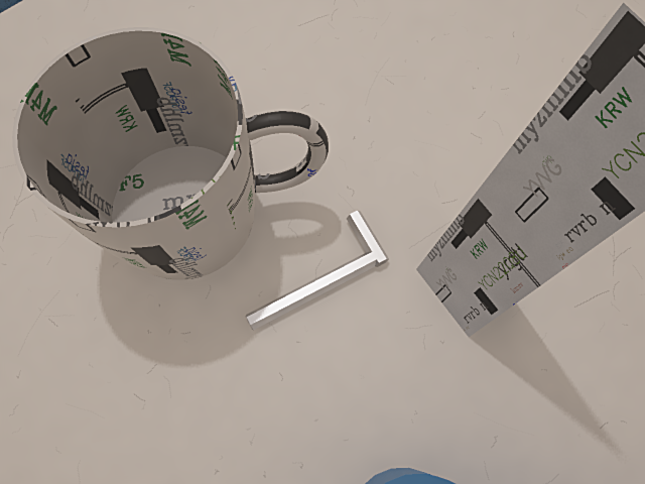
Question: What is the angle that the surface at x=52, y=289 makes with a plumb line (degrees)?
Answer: 90

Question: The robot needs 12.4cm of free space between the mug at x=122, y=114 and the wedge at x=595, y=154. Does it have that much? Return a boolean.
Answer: false

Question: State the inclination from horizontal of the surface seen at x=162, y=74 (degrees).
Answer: 88

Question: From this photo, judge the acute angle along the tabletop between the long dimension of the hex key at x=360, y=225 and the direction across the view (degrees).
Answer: 28

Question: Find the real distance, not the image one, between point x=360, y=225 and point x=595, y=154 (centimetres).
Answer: 14.8

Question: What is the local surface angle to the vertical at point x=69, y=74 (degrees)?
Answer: 0

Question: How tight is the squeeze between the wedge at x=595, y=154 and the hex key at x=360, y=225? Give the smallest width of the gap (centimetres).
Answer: 1.6

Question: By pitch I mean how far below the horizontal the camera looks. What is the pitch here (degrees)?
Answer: 71

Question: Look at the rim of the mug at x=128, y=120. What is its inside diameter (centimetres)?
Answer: 8.8

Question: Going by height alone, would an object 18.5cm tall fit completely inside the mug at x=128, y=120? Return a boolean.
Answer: false

